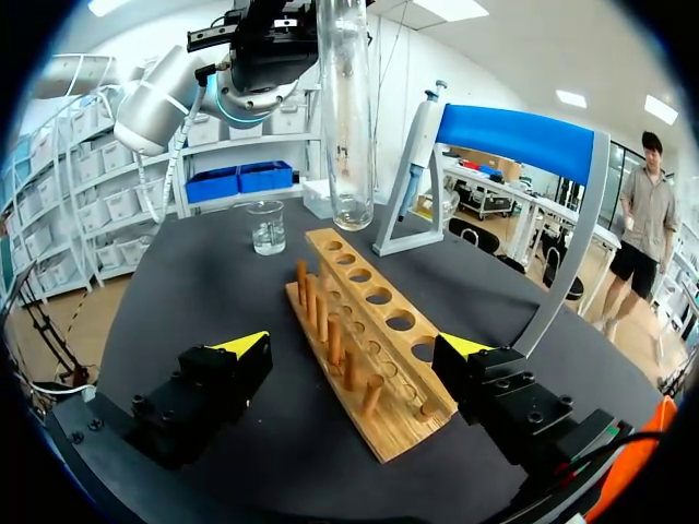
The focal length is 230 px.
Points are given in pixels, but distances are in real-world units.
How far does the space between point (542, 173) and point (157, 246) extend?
6.32 metres

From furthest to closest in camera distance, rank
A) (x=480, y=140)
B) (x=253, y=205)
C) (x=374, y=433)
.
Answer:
(x=253, y=205) → (x=480, y=140) → (x=374, y=433)

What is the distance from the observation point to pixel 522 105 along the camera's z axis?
344.3cm

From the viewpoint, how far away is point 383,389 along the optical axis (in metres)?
0.17

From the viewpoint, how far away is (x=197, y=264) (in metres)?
0.35

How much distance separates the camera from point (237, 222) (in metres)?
0.52

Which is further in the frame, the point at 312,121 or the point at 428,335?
the point at 312,121

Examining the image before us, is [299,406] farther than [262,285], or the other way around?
[262,285]

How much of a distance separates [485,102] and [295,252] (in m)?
4.43

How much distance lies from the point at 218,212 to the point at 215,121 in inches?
44.90

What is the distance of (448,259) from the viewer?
1.318 feet

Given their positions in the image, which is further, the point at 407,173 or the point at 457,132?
the point at 407,173

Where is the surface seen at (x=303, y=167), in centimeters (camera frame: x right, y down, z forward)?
(-52.8, -90.2, 222.7)

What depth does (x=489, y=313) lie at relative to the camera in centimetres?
27.5

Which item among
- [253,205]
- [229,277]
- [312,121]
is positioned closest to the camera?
[229,277]

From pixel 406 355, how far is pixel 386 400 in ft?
0.23

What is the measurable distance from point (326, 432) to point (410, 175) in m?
0.36

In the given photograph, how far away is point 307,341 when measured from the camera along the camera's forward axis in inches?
9.31

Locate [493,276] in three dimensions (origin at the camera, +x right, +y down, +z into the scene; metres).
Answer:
(0.246, 0.039, 0.354)

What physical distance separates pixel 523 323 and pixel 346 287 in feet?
0.87

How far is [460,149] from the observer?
111.96 inches

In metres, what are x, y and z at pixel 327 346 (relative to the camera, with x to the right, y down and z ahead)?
(-0.027, 0.091, 0.215)

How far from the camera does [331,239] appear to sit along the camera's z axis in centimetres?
25.9
